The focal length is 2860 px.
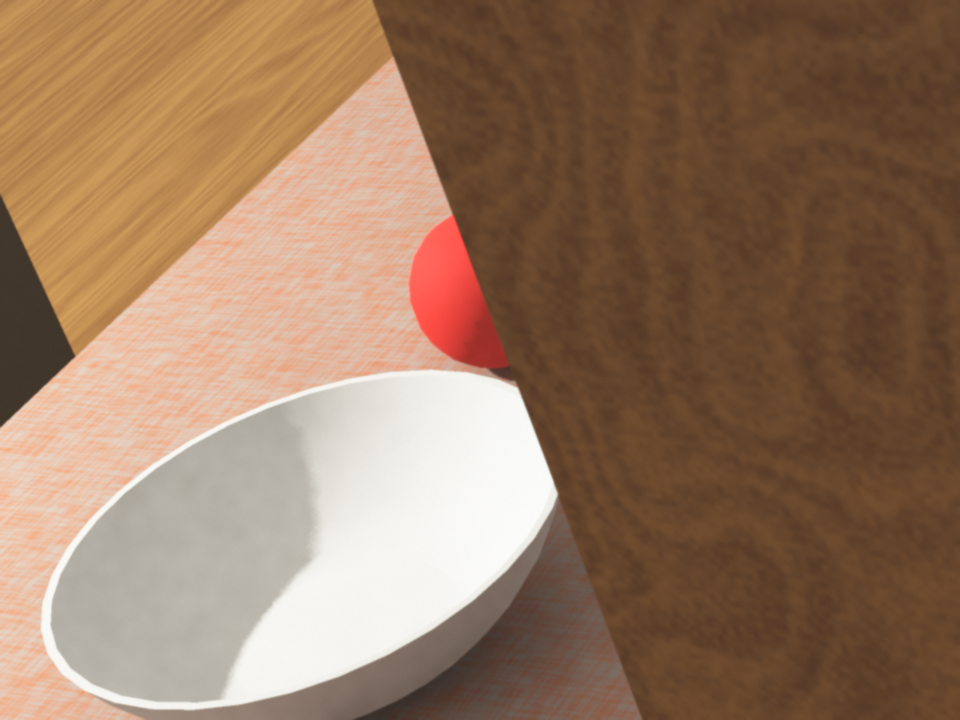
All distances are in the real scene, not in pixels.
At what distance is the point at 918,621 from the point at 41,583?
578mm

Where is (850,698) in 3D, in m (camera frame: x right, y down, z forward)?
(0.070, 0.064, 0.539)

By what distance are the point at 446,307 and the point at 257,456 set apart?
0.302 feet

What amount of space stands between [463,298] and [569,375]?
50.5 centimetres

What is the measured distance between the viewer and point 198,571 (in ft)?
3.21

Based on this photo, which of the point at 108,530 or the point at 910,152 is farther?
the point at 108,530

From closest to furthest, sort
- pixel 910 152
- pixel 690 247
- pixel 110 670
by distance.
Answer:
pixel 910 152
pixel 690 247
pixel 110 670

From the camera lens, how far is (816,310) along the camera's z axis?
485mm

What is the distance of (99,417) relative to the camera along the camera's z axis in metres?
1.14

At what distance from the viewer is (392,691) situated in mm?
868

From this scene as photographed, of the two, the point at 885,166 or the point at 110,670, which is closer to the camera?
the point at 885,166

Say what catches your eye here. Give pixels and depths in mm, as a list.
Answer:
- bowl (307, 554): 986 mm

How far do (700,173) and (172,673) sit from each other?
1.637ft

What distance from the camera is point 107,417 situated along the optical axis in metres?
1.14

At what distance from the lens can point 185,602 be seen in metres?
0.97

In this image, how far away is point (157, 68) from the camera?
3.16 metres

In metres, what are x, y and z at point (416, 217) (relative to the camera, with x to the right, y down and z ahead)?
(-0.027, -0.060, 1.199)

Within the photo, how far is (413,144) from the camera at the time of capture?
1.26 m
